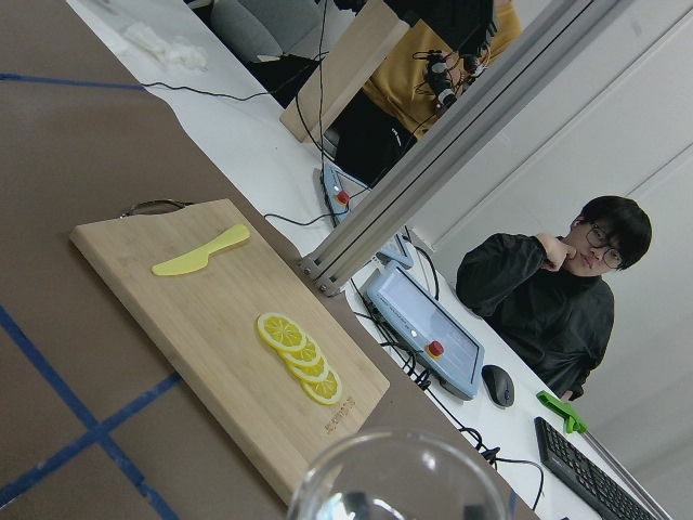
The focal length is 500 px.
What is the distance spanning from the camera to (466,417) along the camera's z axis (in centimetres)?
95.7

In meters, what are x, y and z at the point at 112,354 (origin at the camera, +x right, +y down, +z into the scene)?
(-0.200, 0.082, 0.425)

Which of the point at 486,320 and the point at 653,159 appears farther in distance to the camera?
the point at 653,159

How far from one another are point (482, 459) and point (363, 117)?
118.8 centimetres

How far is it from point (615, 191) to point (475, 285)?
1.348 meters

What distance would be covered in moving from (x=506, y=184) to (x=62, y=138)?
217.2 centimetres

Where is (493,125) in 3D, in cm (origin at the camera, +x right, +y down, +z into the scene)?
(16.5, -15.2, 57.0)

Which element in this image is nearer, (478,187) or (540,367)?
(540,367)

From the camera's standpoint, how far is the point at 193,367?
0.451 m

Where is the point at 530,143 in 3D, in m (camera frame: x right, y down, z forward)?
(0.854, -0.538, 2.346)

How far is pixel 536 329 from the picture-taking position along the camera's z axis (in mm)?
1422

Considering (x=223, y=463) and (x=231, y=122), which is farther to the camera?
(x=231, y=122)

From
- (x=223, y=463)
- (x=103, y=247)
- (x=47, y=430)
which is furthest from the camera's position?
(x=103, y=247)

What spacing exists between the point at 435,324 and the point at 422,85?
0.878 m

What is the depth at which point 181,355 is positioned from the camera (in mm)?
451

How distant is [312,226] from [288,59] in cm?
79.3

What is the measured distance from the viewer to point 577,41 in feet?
1.719

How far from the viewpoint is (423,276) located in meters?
1.294

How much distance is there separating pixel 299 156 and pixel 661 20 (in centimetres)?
177.1

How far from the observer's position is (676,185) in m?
2.193

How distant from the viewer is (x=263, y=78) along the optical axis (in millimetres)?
1552

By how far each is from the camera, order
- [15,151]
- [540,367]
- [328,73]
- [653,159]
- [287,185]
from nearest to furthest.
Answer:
[15,151], [287,185], [328,73], [540,367], [653,159]

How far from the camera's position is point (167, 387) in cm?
44.0
